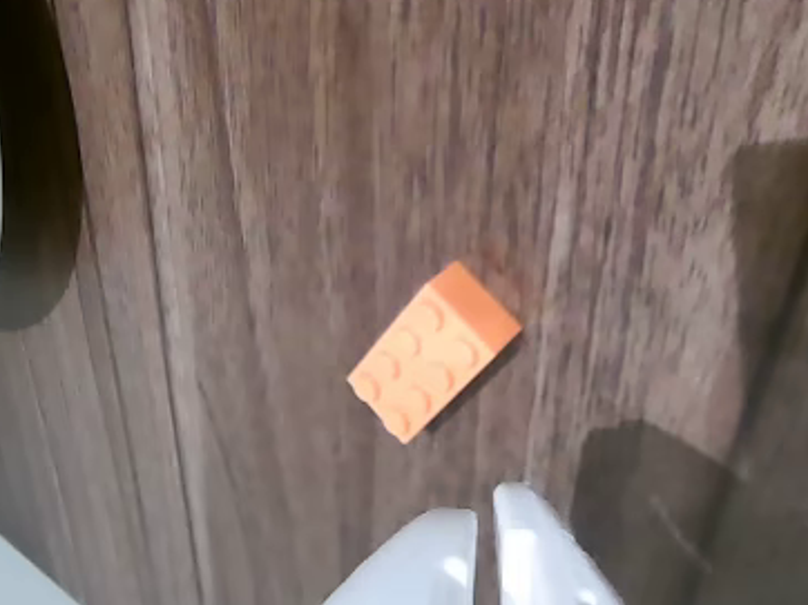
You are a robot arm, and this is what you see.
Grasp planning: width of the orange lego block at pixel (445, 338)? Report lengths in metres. I'd say 0.016 m.
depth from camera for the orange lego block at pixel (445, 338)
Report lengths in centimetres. About 13.0 cm.
